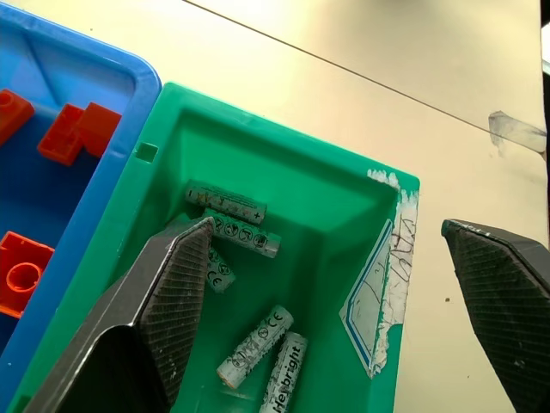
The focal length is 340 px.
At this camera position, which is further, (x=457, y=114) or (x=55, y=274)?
(x=457, y=114)

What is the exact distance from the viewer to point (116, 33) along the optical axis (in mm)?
223

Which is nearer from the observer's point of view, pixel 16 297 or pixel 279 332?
pixel 16 297

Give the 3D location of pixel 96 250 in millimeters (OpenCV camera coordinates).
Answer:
(-57, 15, 111)

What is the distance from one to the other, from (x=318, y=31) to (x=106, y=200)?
0.25 metres

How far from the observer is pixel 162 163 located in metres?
0.13

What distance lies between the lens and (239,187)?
0.615 ft

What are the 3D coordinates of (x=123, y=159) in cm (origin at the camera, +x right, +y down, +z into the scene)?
(-6.0, -1.9, 13.8)

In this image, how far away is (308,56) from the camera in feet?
0.93

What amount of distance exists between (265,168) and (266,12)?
0.19m

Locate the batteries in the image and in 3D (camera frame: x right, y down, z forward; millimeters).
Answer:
[229,206], at (-23, 0, 192)

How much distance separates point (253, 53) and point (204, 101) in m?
0.15

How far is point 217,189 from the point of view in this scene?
0.19 m

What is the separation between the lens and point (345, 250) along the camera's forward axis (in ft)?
0.60

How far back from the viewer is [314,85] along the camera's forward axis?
0.892 ft

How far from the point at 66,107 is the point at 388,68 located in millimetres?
260

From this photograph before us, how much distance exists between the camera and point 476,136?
0.31 metres
